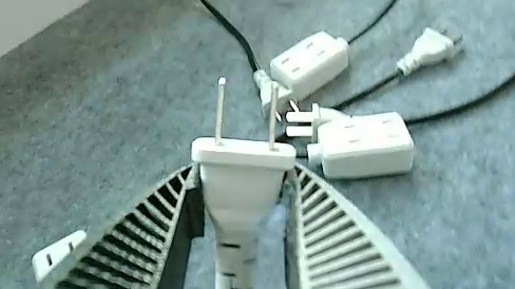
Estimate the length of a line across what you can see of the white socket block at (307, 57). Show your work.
Actual size ≈ 3.4 cm
Edges: (298, 43), (324, 83)
Size in pixels = √((324 − 298)² + (83 − 43)²) = 48 px
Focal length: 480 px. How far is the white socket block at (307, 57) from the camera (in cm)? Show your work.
Depth = focal length × actual size ÷ size in pixels = 480 × 3.4 ÷ 48 = 34.0 cm
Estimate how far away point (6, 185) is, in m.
0.325
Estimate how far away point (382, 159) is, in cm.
26.2
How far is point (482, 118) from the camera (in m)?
0.287
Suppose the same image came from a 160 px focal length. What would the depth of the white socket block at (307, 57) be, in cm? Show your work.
Depth = focal length × actual size ÷ size in pixels = 160 × 3.4 ÷ 48 = 11.3 cm
